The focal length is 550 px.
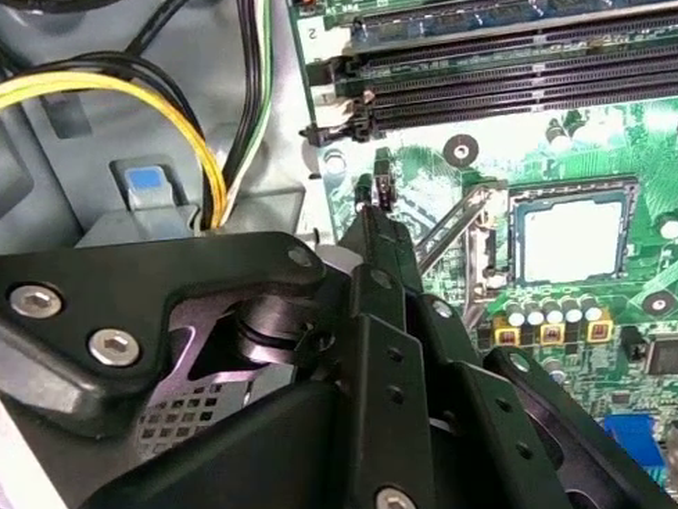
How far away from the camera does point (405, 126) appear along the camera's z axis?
182 millimetres

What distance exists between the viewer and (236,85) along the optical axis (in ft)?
0.63

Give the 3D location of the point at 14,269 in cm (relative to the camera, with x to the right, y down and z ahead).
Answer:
(-4.5, 0.2, 7.5)

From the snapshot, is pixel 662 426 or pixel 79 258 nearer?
pixel 79 258

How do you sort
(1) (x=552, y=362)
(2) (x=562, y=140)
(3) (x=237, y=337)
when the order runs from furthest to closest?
(1) (x=552, y=362) → (2) (x=562, y=140) → (3) (x=237, y=337)

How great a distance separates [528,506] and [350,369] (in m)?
0.03

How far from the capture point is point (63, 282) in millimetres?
77

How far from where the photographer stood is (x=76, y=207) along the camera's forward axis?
0.23 metres

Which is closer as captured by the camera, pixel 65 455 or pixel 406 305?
pixel 65 455

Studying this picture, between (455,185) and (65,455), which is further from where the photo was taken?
(455,185)

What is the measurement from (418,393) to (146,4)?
0.522 feet

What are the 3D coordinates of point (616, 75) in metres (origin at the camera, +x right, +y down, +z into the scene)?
(0.084, -0.054, 0.167)

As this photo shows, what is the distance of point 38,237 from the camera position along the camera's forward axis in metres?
0.21

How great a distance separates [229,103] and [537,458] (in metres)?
0.16

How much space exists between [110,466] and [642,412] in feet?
0.85

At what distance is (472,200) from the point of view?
0.20 metres

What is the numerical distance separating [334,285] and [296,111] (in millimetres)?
95

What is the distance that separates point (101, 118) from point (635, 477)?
20.0 cm

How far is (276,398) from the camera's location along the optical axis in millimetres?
81

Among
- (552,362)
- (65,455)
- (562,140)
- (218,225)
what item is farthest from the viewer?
(552,362)

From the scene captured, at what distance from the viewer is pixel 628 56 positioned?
0.16m

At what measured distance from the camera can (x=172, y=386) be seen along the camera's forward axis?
0.09m

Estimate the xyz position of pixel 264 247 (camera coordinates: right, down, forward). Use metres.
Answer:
(-0.015, -0.001, 0.111)
